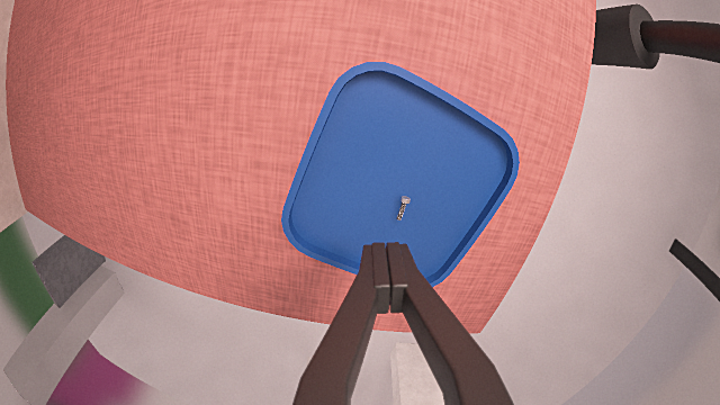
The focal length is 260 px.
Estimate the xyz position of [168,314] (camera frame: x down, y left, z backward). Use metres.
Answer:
(0.883, 1.514, -1.523)

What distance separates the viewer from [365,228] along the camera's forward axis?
0.269 metres

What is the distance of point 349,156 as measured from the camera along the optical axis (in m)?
0.237

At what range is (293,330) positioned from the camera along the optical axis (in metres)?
1.459

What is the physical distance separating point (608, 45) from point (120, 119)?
2.124 feet

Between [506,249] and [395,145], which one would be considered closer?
[395,145]

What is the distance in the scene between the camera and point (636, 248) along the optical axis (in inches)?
46.87

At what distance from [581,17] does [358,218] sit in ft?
1.139

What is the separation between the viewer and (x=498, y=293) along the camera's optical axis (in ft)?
1.030

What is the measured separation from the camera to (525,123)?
0.714 ft

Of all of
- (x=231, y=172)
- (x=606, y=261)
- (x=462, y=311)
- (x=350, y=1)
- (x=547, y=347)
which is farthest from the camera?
(x=547, y=347)

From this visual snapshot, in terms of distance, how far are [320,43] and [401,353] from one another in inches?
64.71

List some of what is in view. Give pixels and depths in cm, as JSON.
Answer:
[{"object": "tray", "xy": [393, 161], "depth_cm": 23.7}, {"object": "bolt", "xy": [403, 206], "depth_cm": 24.9}]

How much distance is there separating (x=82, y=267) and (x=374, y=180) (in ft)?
7.433

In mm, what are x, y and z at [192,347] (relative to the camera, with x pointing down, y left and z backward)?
(1271, 1468, -1703)

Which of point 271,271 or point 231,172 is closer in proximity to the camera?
point 231,172

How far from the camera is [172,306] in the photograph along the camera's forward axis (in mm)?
1468

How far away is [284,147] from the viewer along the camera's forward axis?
0.237 meters
